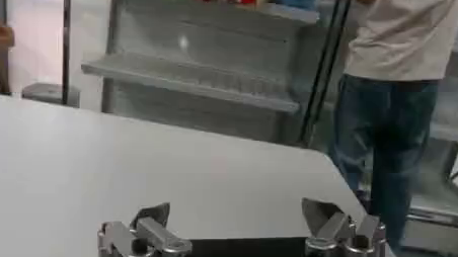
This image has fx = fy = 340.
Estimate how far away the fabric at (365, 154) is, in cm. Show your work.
Physical size: about 32.5 cm
Endpoints: (331, 148), (417, 164)
Size in pixels = sqrt((417 - 331)^2 + (164 - 148)^2) = 87 px
Distance = focal length * physical size / size in pixels = 340 * 32.5 / 87 = 127.0 cm
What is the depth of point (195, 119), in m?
1.768
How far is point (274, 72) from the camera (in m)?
1.697
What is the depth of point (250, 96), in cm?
138.8
